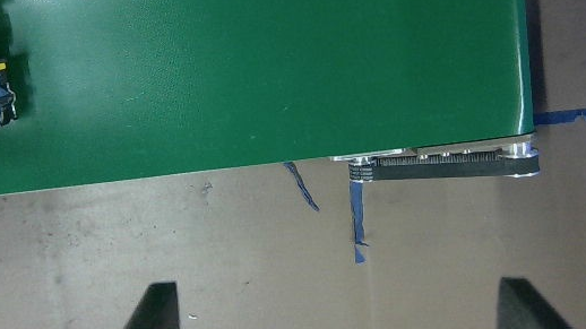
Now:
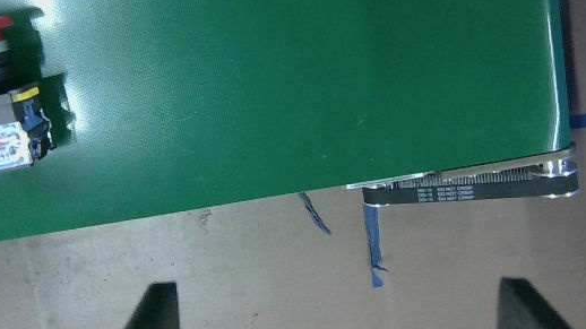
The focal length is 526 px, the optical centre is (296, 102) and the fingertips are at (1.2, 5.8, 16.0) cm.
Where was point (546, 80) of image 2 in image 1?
[514, 73]
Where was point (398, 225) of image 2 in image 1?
[381, 204]
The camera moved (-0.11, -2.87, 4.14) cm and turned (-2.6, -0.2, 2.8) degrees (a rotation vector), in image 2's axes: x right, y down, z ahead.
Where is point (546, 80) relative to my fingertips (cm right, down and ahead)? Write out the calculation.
Match in image 1: (514, 73)
Lens distortion: small
Corrected for the turn = (514, 73) rotated by (2.6, 0.2, -2.8) degrees = (515, 38)
Shift in y = 38 − 80 = -42 px
Pixels from centre = 38 − 102 = -64 px
Depth = (focal length × move down − pixels from centre × move ahead) ÷ shift = (526 × (-2.87) − (-64) × 4.14) ÷ (-42) = (-1509.62 − (-264.96)) ÷ (-42) = -1244.66 ÷ (-42) = 29.6 cm
Right of the camera = (x − centre x) × depth ÷ focal length = (546 − 296) × 29.6 ÷ 526 = 14.1 cm
Down from the camera = (y − centre y) × depth ÷ focal length = (80 − 102) × 29.6 ÷ 526 = -1.2 cm
Offset = (right, down, depth) − fingertips = (14.1, -1.2, 29.6) − (1.2, 5.8, 16.0) = (12.9, -7.0, 13.6) cm
Between the fingers? no
